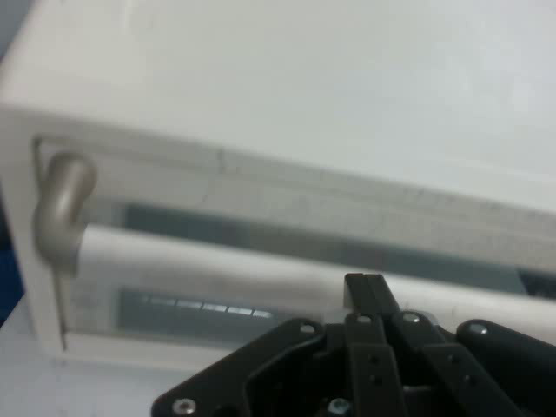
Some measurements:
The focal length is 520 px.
distance between the spot at pixel x=206, y=76 and the spot at pixel x=189, y=390 (cm) = 17
the spot at pixel x=80, y=354 camera range (cm) = 42
measured depth of the spot at pixel x=452, y=98 (cm) = 28
farther item, the spot at pixel x=39, y=49 vs the spot at pixel x=189, y=390 = spot at pixel x=39, y=49
camera-to-spot at pixel x=206, y=76 distance (cm) = 25
